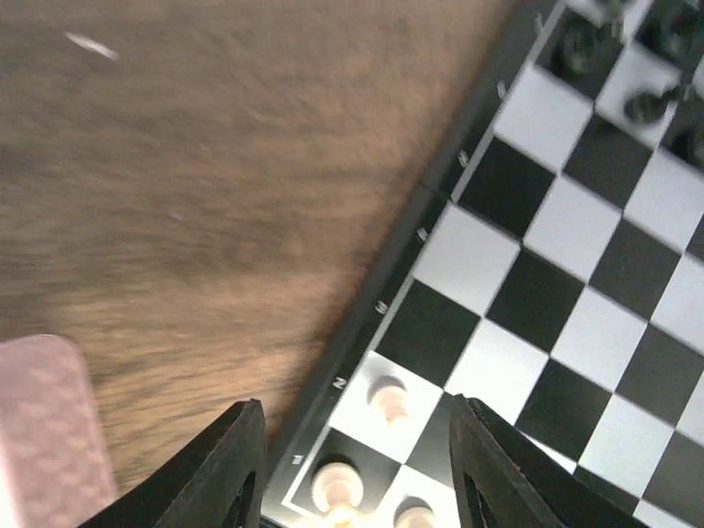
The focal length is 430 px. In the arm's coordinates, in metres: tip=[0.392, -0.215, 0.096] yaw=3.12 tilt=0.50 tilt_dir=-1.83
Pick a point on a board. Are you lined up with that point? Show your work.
Board: pixel (572, 276)
Going straight down, the gripper lands at: (337, 370)
Offset right in the picture ≈ 0.093 m
Offset up in the picture ≈ 0.033 m
Picture right, in the arm's axes = (cos(yaw), sin(yaw)) = (cos(3.12), sin(3.12)) = (-1.000, 0.022)
Picture up, in the arm's axes = (-sin(yaw), cos(yaw)) = (-0.022, -1.000)
Move = offset right × picture right + offset up × picture up = 0.093 × (-1.000, 0.022) + 0.033 × (-0.022, -1.000) = (-0.094, -0.031) m
Target = tip + move = (0.392, -0.215) + (-0.094, -0.031) = (0.298, -0.246) m
Distance to move = √((-0.094)² + (-0.031)²) = 0.099 m
Lined up (within 0.02 m)? 0.099 ≥ 0.02, so no
